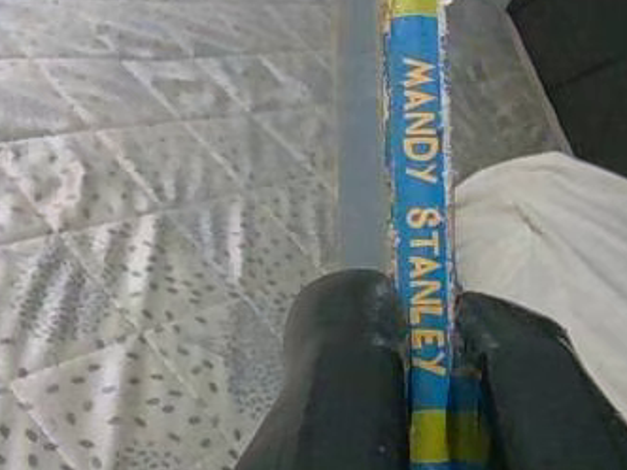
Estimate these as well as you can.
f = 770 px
Prompt: Depth reading at point (121, 287)?
Response: ~57.6 centimeters

Prompt: Depth reading at point (193, 365)?
Response: ~55.5 centimeters

Prompt: Depth reading at point (271, 68)?
Response: ~91.7 centimeters

